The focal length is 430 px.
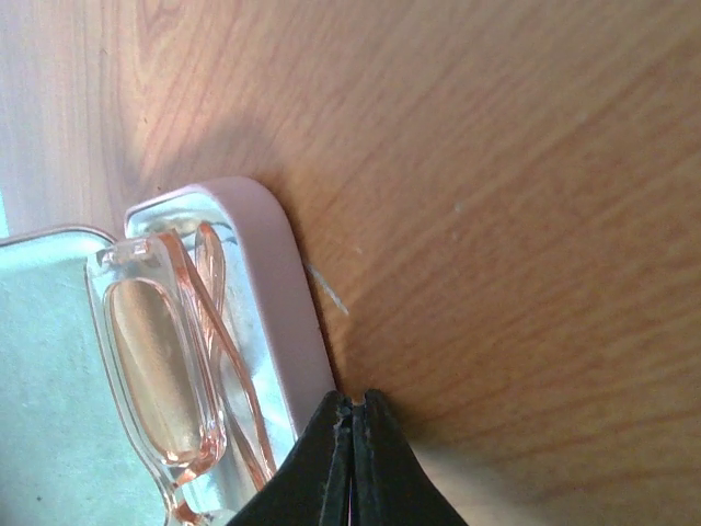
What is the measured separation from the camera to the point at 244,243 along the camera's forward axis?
88mm

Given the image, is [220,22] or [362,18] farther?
[220,22]

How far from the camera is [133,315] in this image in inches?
4.24

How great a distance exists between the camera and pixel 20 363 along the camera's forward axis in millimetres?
113

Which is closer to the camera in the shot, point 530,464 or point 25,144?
point 530,464

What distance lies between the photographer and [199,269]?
0.340ft

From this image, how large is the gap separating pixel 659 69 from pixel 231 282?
82 mm

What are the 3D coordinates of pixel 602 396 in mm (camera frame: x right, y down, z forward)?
(34, 18, 58)

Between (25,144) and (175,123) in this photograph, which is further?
(25,144)

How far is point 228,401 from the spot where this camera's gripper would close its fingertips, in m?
0.035

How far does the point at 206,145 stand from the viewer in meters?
0.111

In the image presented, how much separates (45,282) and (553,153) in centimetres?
12.2

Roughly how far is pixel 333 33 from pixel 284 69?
0.015 metres

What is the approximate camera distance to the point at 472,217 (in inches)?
2.50

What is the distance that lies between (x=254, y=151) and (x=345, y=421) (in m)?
0.061

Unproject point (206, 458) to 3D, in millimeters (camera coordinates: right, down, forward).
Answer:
(-39, 53, 114)

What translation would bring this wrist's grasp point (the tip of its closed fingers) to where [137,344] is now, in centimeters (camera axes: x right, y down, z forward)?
(-5.7, -1.1, 1.5)

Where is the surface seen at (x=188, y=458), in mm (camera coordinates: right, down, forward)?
(-44, 54, 116)

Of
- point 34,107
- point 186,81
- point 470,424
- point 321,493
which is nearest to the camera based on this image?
point 321,493

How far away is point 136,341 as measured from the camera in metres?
0.110

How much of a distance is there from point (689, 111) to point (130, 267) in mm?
108

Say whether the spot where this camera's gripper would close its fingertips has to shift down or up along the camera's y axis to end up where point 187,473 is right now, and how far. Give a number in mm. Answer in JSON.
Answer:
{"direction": "down", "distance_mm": 26}

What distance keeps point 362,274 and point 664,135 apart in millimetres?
53

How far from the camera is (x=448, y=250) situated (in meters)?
0.068

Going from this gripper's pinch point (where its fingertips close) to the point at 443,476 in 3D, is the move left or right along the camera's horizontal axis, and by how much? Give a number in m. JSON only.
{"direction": "right", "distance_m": 0.017}

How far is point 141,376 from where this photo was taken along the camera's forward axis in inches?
4.43

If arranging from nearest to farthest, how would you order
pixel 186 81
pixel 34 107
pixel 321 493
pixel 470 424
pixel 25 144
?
pixel 321 493, pixel 470 424, pixel 186 81, pixel 34 107, pixel 25 144
